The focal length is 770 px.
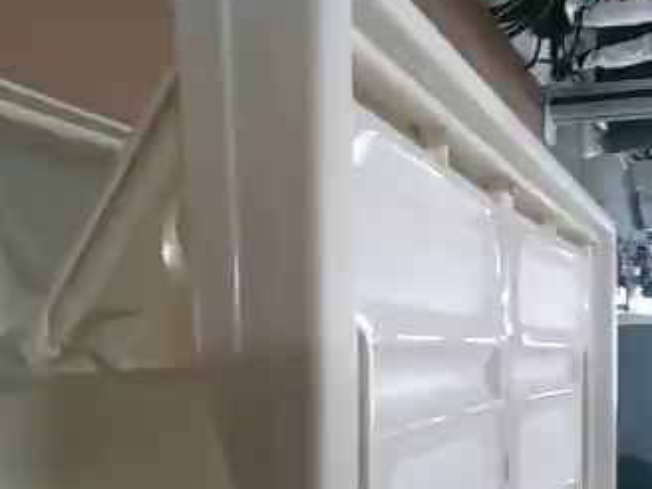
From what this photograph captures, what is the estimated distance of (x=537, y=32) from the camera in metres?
0.909

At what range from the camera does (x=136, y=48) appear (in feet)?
1.145

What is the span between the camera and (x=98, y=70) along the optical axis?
329 millimetres

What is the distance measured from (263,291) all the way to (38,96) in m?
0.181

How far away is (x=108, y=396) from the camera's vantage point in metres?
0.292

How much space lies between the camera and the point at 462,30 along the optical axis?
73.5 centimetres

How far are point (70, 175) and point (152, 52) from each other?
0.088m

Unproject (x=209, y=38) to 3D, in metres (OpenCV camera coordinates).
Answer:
(-0.017, -0.031, 0.122)

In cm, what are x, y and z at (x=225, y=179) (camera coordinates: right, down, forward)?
(-1.5, -1.0, 12.1)

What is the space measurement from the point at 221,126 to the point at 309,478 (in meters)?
0.056

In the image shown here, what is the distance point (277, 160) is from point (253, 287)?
2.0 cm

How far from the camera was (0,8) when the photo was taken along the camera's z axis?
0.952 feet

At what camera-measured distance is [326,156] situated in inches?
4.64

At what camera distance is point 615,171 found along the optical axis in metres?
5.764

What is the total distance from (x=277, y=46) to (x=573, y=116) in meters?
0.972

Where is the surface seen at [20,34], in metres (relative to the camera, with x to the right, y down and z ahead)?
(-0.111, -0.076, 0.296)

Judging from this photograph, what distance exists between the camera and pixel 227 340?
0.121 m
